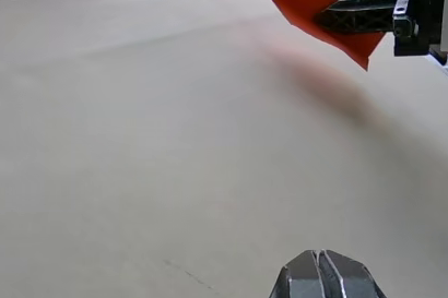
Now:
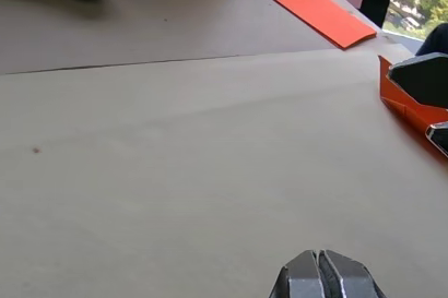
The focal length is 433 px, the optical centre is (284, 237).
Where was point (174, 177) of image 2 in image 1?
[50, 128]
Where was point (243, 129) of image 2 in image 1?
[133, 70]
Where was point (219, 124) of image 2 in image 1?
[104, 67]
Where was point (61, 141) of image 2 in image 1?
out of view
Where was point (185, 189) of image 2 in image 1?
[64, 141]
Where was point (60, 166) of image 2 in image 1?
out of view
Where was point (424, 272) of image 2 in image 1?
[339, 207]
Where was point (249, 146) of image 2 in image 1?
[141, 89]
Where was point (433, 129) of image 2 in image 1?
moved
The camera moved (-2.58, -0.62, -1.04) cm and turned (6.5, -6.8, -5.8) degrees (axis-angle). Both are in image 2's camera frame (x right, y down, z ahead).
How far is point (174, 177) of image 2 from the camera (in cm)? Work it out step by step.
Match in image 1: (50, 128)
Lens distortion: small
With the camera's turn undone = (50, 128) rotated by (-6.5, 6.8, 5.8) degrees = (126, 165)
Disparity in x = 126 - 174 = -48 px
Pixels from centre = 126 - 284 = -158 px
Depth = (focal length × move right - pixels from centre × move ahead) / disparity = (433 × (-2.58) - (-158) × (-1.04)) / (-48) = (-1117.14 - 164.32) / (-48) = -1281.46 / (-48) = 26.7 cm
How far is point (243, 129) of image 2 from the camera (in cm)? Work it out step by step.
Match in image 1: (133, 70)
Lens distortion: small
With the camera's turn undone = (133, 70) rotated by (-6.5, 6.8, 5.8) degrees = (207, 118)
Disparity in x = 207 - 243 = -36 px
Pixels from centre = 207 - 284 = -77 px
Depth = (focal length × move right - pixels from centre × move ahead) / disparity = (433 × (-2.58) - (-77) × (-1.04)) / (-36) = (-1117.14 - 80.08) / (-36) = -1197.22 / (-36) = 33.3 cm
